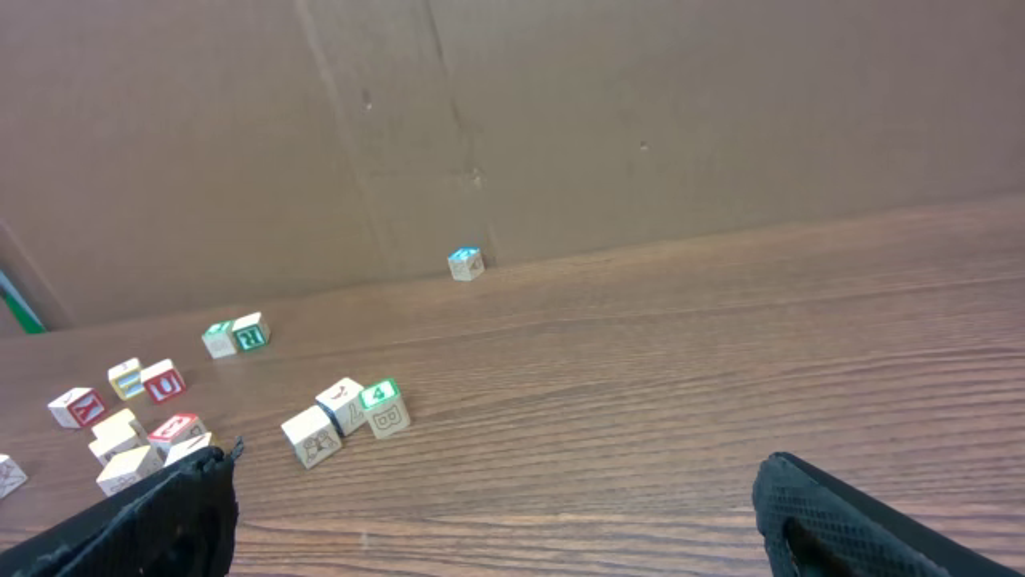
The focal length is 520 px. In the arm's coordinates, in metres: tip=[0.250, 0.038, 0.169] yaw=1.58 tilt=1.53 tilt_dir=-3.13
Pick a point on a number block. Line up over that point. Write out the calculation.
Number block: at (381, 403)
Spot straight below the gripper: below the image
Gap right in the image ≈ -0.136 m
Gap up in the image ≈ 0.242 m
Image right, in the arm's axes = (cos(yaw), sin(yaw)) = (cos(1.58), sin(1.58)) = (-0.009, 1.000)
Image up, in the arm's axes = (-sin(yaw), cos(yaw)) = (-1.000, -0.009)
Move = gap right × image right + gap up × image up = -0.136 × (-0.009, 1.000) + 0.242 × (-1.000, -0.009) = (-0.241, -0.138) m
New position = tip + move = (0.250, 0.038) + (-0.241, -0.138) = (0.009, -0.100) m
Distance to move = √((-0.241)² + (-0.138)²) = 0.278 m
Lined up already (within 0.02 m)? 0.278 ≥ 0.02, so no
